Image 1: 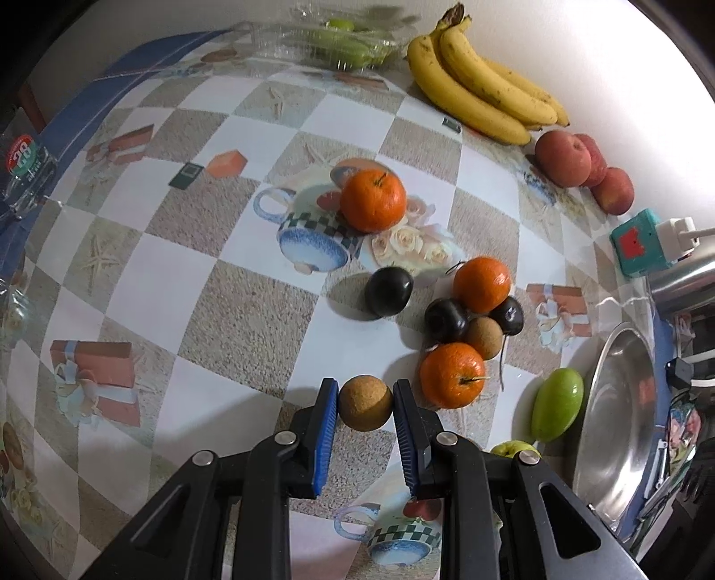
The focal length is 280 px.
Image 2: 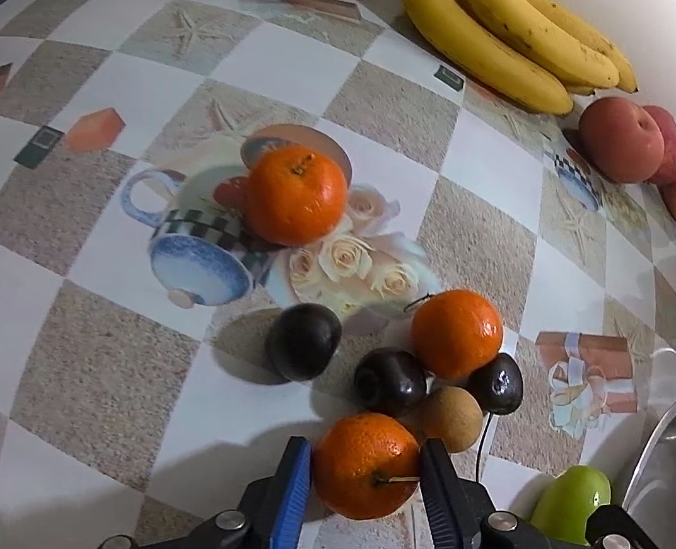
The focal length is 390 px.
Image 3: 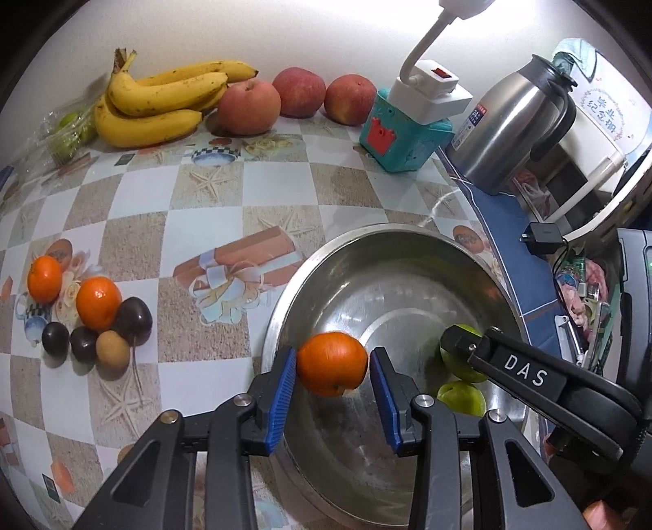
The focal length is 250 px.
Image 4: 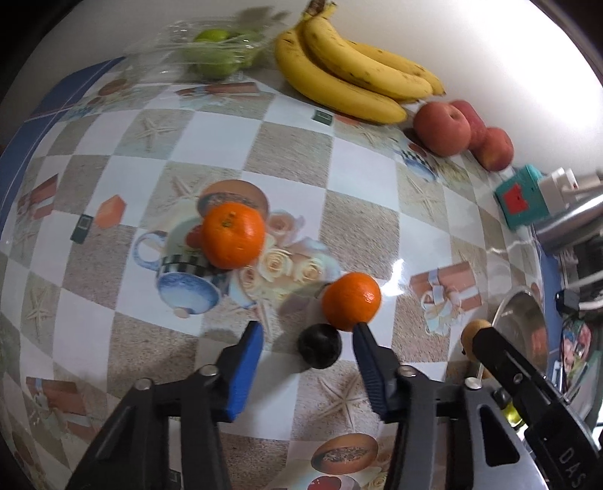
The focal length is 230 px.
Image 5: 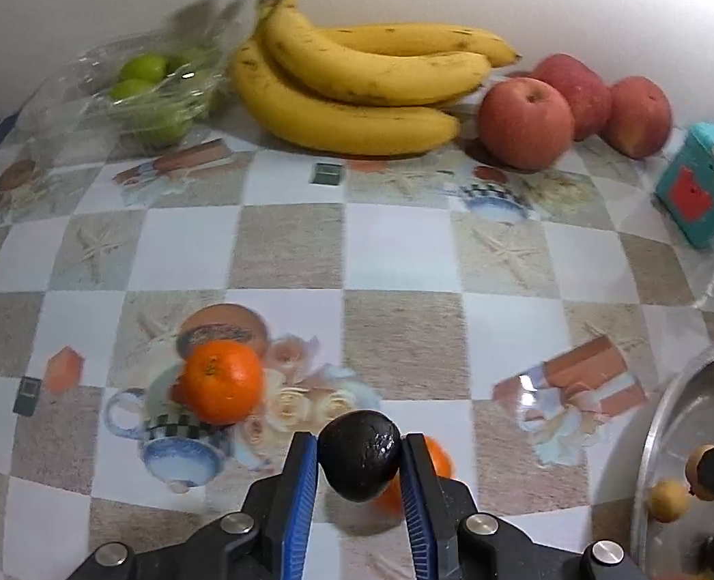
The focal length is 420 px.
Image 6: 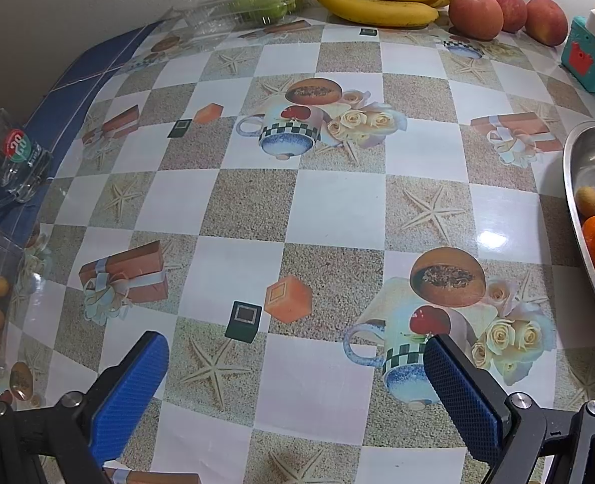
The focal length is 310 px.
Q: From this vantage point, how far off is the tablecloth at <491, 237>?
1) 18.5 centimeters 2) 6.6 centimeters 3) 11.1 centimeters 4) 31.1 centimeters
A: 1
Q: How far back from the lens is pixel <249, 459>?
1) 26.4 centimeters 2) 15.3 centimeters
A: 2
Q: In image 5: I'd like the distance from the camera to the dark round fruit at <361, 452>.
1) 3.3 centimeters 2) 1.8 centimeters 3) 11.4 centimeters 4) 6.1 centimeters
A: 3
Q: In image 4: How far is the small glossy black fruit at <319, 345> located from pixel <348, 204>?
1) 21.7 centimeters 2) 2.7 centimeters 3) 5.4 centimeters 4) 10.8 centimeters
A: 4
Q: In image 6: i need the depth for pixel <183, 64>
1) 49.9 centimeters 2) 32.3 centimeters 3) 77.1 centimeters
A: 2
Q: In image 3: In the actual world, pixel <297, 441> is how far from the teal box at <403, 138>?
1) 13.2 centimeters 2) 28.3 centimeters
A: 2
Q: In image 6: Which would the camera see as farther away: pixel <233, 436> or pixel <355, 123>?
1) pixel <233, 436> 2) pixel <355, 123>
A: 2
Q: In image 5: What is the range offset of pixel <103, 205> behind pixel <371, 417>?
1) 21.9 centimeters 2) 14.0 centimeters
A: 2
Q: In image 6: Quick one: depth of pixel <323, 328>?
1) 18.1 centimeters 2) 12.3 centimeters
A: 1
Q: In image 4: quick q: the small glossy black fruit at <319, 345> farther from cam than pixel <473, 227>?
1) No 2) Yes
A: 1
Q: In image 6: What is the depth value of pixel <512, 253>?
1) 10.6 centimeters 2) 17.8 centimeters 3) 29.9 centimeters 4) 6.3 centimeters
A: 2
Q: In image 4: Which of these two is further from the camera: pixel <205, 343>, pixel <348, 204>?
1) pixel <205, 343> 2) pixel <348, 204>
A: 2
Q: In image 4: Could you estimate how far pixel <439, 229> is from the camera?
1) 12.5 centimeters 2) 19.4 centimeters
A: 2
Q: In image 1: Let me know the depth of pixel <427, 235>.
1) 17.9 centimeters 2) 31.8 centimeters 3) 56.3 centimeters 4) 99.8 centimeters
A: 1
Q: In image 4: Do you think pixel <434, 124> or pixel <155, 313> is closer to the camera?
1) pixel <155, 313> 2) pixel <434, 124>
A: 1
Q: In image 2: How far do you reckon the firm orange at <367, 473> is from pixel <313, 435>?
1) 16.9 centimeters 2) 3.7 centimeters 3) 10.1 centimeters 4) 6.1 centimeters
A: 2
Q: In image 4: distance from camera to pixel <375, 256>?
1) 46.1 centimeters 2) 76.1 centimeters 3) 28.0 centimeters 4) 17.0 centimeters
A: 4
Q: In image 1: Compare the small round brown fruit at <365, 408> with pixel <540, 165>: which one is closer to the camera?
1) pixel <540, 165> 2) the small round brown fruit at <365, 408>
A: 2
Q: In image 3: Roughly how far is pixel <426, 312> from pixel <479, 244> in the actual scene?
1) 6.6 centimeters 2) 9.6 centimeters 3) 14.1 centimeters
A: 3
